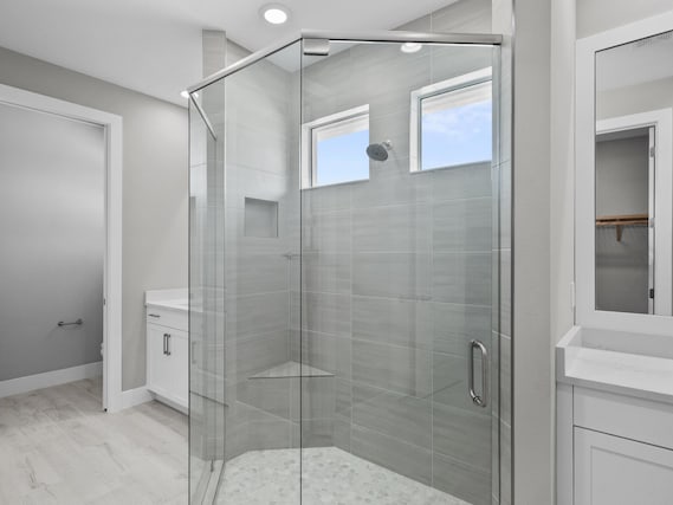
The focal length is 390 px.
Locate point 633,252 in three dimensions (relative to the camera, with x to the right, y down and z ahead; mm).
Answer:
(1224, 0, 1635)

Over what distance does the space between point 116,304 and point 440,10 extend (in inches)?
121

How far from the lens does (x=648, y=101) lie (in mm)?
1620

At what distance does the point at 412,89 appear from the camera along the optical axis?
1446 mm

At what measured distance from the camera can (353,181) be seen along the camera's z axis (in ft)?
4.85

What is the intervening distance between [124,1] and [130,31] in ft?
1.06

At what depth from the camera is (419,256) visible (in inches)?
57.7

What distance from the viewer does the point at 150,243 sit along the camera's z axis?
3406 millimetres

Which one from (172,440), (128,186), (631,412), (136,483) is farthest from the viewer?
(128,186)

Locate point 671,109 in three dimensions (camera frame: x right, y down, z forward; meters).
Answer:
(1.32, -0.56, 1.57)

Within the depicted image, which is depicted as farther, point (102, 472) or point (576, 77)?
point (102, 472)

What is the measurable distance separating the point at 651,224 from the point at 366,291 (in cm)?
120

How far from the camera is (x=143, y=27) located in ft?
7.77

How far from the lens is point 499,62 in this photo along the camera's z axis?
143cm

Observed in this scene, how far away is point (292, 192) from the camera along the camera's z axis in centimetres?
155

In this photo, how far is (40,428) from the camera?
9.12ft

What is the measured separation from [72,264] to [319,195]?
3555 millimetres

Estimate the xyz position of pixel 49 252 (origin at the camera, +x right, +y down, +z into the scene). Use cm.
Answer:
(-279, 0, 377)

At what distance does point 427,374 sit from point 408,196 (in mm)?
665

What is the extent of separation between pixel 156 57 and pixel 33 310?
2672mm

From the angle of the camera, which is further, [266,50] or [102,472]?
[102,472]

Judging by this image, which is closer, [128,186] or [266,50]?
[266,50]

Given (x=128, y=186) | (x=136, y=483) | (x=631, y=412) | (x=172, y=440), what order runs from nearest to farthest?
(x=631, y=412)
(x=136, y=483)
(x=172, y=440)
(x=128, y=186)
